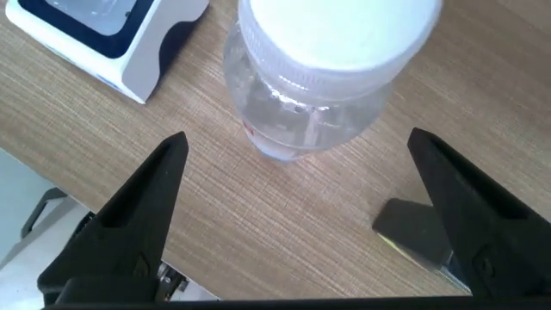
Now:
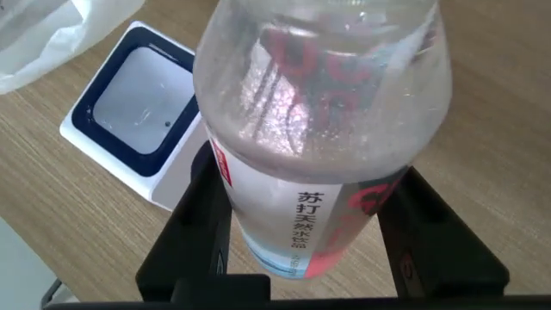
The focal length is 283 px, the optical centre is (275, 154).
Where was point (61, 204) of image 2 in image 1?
[24, 104]
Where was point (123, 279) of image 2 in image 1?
[105, 171]
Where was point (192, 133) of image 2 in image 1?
[155, 13]
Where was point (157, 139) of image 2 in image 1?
[119, 23]
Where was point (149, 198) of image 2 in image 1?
[119, 83]
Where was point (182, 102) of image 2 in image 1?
out of view
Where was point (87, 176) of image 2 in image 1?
[47, 74]
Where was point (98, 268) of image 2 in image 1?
[77, 162]
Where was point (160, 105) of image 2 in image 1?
out of view
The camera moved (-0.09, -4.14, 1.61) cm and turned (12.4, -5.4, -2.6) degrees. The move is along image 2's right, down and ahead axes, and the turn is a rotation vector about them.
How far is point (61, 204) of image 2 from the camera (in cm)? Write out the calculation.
Match in image 1: (24, 104)
Lens distortion: small
With the camera's turn undone = (24, 104) rotated by (-12.4, 5.4, 2.6) degrees = (73, 157)
Disparity in y = 157 - 204 = -47 px
Pixels from centre = 157 - 154 = 3 px
Depth = (focal length * move down - pixels from centre * move ahead) / disparity = (283 * (-4.14) - 3 * 1.61) / (-47) = (-1171.62 - 4.83) / (-47) = -1176.45 / (-47) = 25.0 cm
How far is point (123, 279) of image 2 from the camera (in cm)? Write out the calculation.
Match in image 1: (105, 171)
Lens distortion: small
With the camera's turn undone = (105, 171) rotated by (-12.4, 5.4, 2.6) degrees = (133, 225)
Disparity in y = 225 - 279 = -54 px
Pixels from centre = 225 - 154 = 71 px
Depth = (focal length * move down - pixels from centre * move ahead) / disparity = (283 * (-4.14) - 71 * 1.61) / (-54) = (-1171.62 - 114.31) / (-54) = -1285.93 / (-54) = 23.8 cm
